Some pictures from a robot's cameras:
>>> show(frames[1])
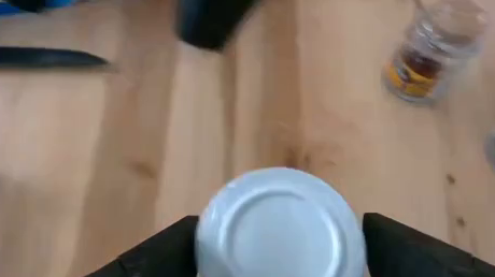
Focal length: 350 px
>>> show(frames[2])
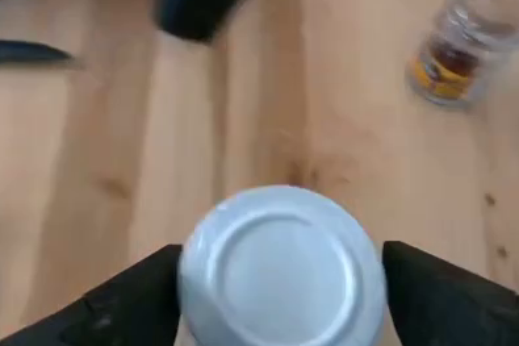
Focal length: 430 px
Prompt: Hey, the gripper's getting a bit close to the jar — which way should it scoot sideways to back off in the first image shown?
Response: left

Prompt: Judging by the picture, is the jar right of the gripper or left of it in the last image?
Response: right

